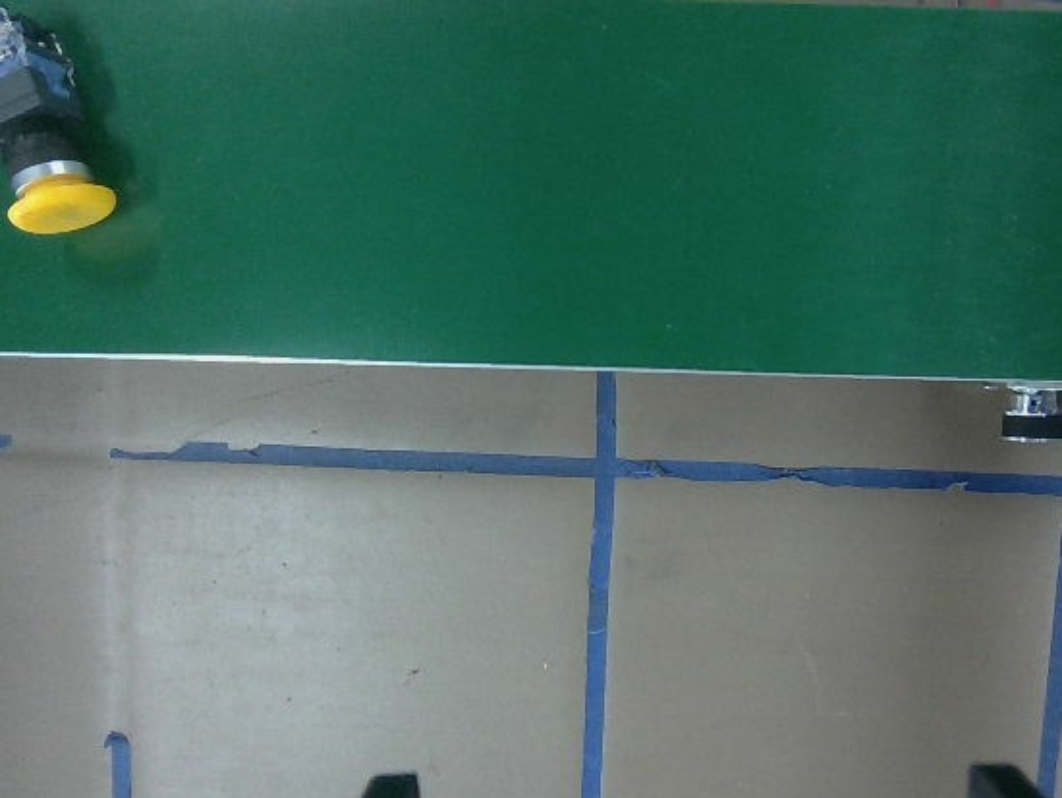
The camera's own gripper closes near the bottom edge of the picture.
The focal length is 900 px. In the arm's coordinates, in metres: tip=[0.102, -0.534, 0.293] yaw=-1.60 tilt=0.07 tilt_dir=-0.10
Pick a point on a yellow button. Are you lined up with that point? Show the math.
Yellow button: pixel (58, 203)
Going straight down, the gripper lands at: (648, 559)
Gap right in the image ≈ -0.229 m
Gap up in the image ≈ 0.159 m
Image right, in the arm's axes = (cos(yaw), sin(yaw)) = (cos(-1.60), sin(-1.60)) = (-0.029, -1.000)
Image up, in the arm's axes = (-sin(yaw), cos(yaw)) = (1.000, -0.029)
Move = gap right × image right + gap up × image up = -0.229 × (-0.029, -1.000) + 0.159 × (1.000, -0.029) = (0.166, 0.224) m
Goal = tip + move = (0.102, -0.534) + (0.166, 0.224) = (0.268, -0.310) m
Length of the move = √(0.166² + 0.224²) = 0.279 m
Lined up (within 0.02 m)? 0.279 ≥ 0.02, so no
